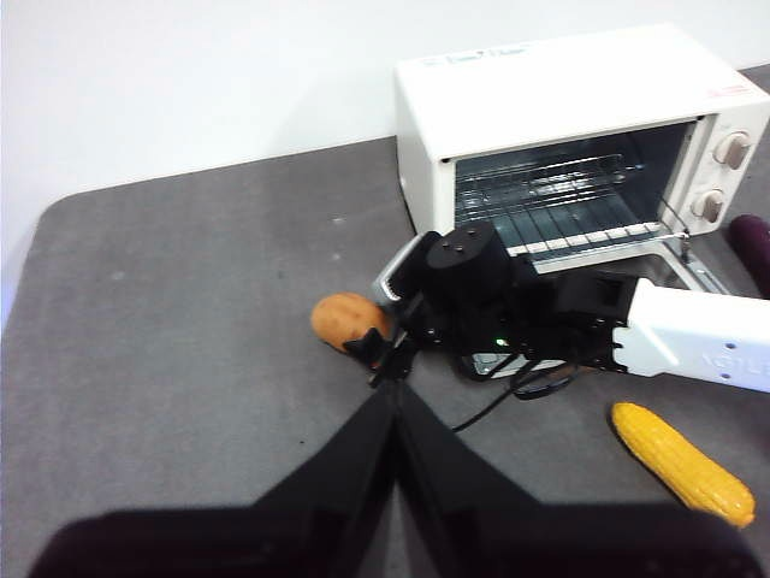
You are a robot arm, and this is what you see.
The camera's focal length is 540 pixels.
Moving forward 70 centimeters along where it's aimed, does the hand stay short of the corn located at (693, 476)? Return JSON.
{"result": false}
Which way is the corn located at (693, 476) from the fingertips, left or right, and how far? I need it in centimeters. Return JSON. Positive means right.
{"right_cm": 25.1}
